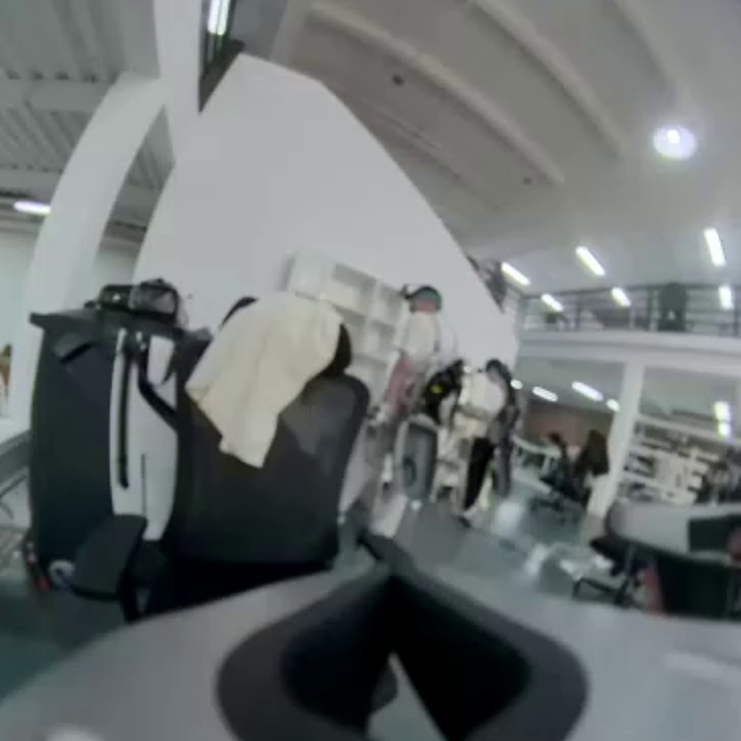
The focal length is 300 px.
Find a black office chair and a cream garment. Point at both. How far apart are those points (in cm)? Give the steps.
Black office chair: pixel (243, 485), depth ~ 71.5 cm
Cream garment: pixel (269, 371), depth ~ 71.7 cm
Difference in the image plane ~ 29.3 cm
Depth difference = 71.7 - 71.5 = 0.2 cm
Distance = sqrt(difference in the image plane**2 + depth difference**2) = sqrt(29.3**2 + 0.2**2) = 29.3 cm
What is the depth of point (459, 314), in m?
3.122
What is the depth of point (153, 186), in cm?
202.6
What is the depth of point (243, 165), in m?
1.867
